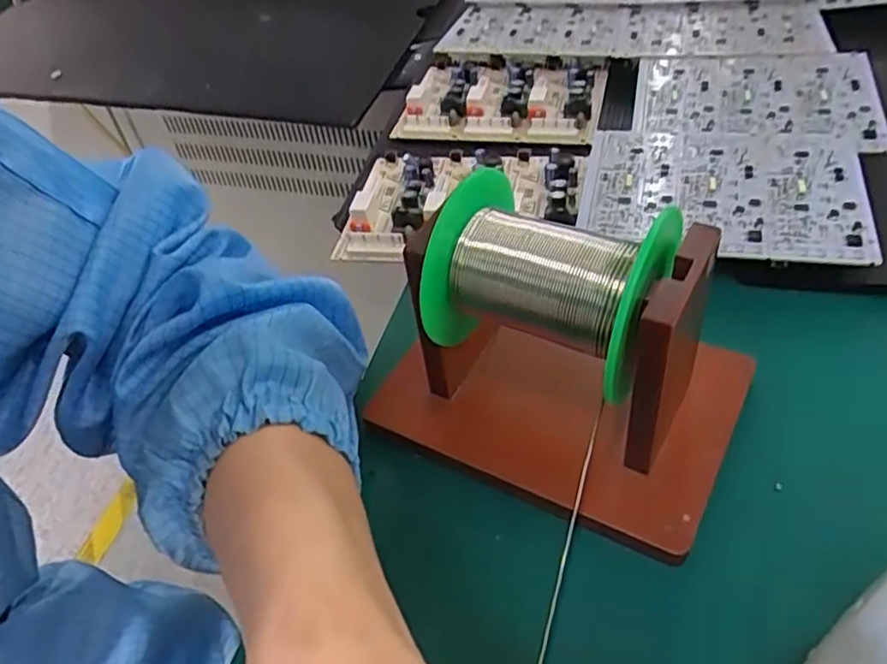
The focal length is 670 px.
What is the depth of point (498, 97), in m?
0.462
